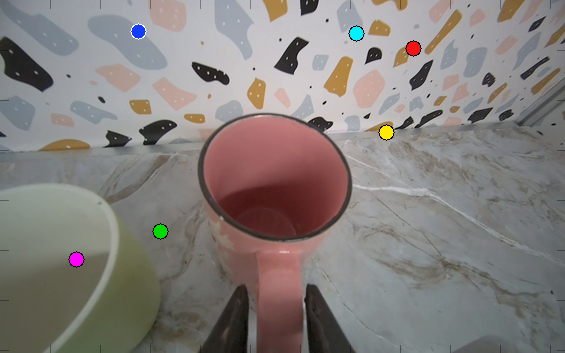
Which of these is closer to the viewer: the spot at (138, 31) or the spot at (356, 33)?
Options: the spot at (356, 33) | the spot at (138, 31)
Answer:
the spot at (138, 31)
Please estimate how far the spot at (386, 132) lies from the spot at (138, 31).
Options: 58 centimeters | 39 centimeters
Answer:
39 centimeters
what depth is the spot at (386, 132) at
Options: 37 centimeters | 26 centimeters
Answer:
37 centimeters
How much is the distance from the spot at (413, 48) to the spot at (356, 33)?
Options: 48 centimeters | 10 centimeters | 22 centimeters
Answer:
10 centimeters
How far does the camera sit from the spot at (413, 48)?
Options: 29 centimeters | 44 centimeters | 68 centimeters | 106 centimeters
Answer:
29 centimeters
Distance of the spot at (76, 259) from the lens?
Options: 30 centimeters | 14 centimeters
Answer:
14 centimeters
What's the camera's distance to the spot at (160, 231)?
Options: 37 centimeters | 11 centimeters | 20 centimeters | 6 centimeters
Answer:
20 centimeters
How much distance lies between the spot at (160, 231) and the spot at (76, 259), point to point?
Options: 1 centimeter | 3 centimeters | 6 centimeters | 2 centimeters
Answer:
6 centimeters
